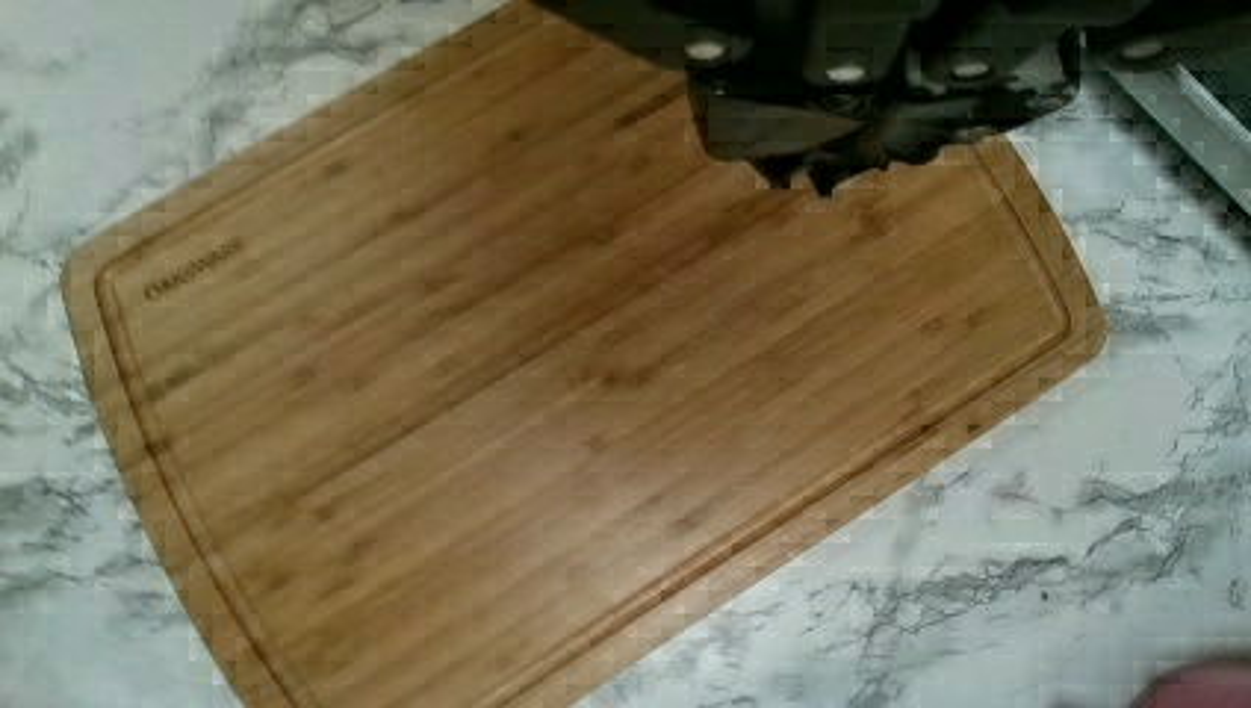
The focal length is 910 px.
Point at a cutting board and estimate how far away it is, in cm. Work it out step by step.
Position in the image: (514, 373)
Endpoints: (419, 57), (724, 596)
Span in pixels = √((724 - 419)² + (596 - 57)²) = 619 px
Real span ≈ 29.2 cm
Distance = focal length × real span / span in pixels = 910 × 29.2 / 619 = 42.9 cm
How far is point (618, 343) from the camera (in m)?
0.41
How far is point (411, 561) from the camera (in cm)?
39.6
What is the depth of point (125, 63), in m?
0.46
